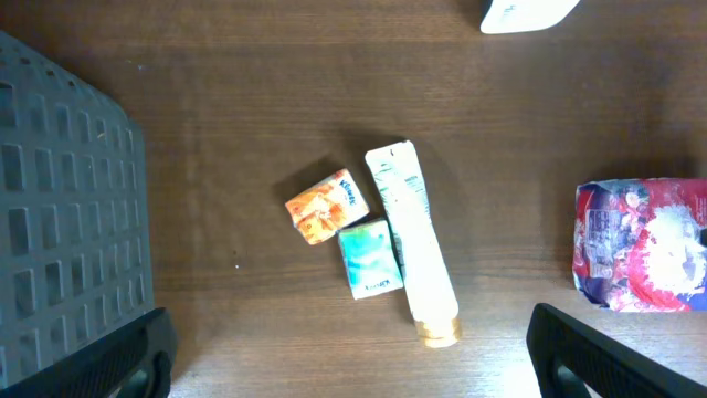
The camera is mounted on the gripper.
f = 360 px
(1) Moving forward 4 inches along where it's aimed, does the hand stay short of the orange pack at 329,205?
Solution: Yes
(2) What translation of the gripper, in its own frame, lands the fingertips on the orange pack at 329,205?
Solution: Left 1.0 inches / down 3.8 inches / forward 10.3 inches
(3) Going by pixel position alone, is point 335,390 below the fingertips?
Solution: Yes
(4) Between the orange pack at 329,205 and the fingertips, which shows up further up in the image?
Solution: The orange pack at 329,205
